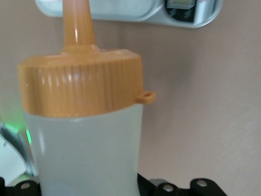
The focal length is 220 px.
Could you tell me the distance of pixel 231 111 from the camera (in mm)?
268

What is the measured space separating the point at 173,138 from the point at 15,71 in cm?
30.2

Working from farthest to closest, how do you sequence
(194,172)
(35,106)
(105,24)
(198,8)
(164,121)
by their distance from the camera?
(194,172) → (164,121) → (105,24) → (198,8) → (35,106)

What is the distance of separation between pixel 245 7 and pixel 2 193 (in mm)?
238

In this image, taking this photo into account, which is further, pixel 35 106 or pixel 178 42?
pixel 178 42

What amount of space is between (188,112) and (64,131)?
0.767ft

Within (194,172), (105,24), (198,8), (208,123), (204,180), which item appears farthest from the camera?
(194,172)

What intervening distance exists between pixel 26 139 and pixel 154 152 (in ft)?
1.066

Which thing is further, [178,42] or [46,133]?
[178,42]

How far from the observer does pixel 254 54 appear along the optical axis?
22.4 cm

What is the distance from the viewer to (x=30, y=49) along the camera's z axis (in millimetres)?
337

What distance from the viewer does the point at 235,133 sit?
0.283 meters

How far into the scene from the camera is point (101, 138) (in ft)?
0.281

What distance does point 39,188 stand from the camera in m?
0.112

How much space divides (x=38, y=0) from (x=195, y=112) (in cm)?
23.7

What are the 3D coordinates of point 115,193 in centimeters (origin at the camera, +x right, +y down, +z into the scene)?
(-0.7, 4.2, 9.8)

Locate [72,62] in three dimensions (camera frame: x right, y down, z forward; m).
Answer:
(-0.021, -0.013, 0.077)

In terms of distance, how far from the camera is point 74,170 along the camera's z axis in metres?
0.087

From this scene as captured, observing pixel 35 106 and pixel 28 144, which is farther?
pixel 28 144

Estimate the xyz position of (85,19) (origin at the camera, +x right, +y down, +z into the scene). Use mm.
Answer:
(-20, -35, 93)

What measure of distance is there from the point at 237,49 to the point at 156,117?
0.139 meters

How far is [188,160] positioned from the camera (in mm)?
341

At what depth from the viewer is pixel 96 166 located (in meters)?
0.089
